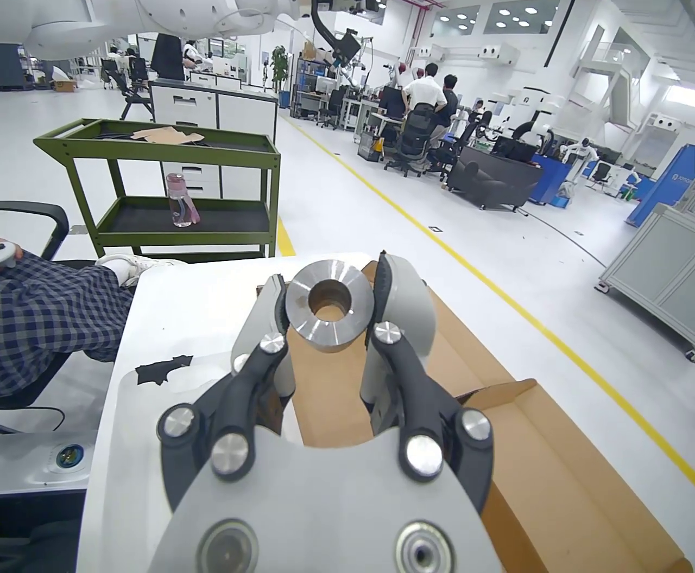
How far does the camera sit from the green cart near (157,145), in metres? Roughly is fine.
0.8
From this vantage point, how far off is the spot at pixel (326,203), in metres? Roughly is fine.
2.5
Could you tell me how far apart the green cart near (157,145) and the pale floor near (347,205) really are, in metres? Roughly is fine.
1.9
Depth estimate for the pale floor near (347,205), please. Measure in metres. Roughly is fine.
2.6
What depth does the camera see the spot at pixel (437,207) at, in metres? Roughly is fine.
3.0
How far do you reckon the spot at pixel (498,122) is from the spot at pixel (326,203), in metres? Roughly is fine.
3.0
